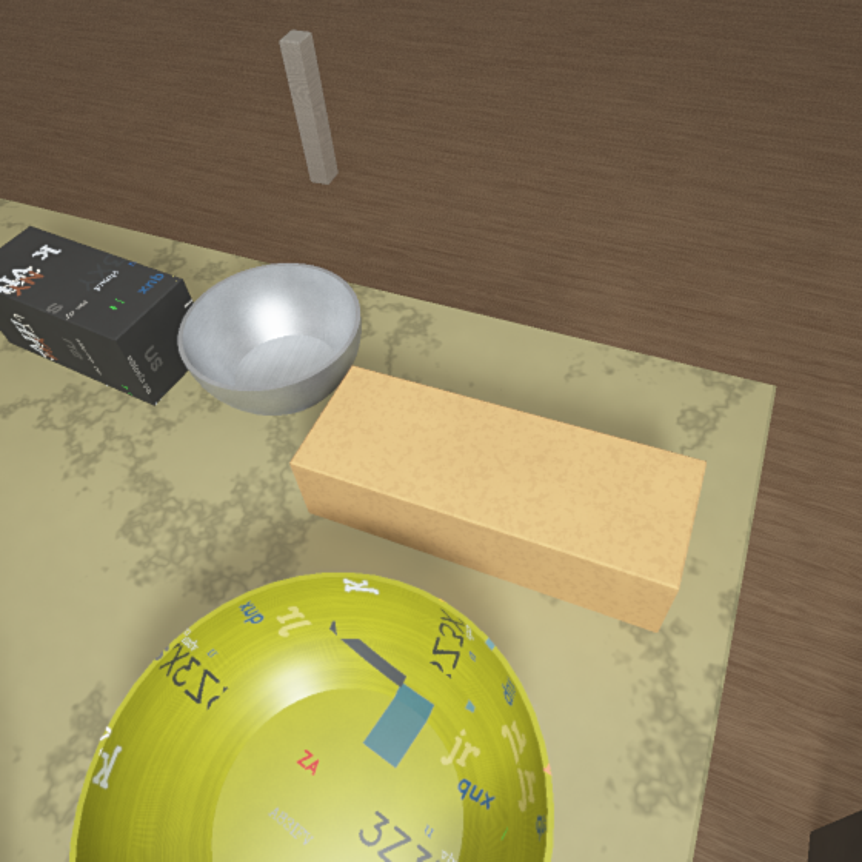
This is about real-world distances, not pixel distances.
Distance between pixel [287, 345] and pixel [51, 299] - 5 inches
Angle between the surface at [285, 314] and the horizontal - 57 degrees
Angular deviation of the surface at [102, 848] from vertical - 14 degrees
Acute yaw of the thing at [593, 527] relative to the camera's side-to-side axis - 23 degrees
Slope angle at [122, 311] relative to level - 0 degrees
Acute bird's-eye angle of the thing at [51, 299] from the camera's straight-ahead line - 57 degrees
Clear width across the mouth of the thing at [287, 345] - 4 inches
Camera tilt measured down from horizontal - 52 degrees
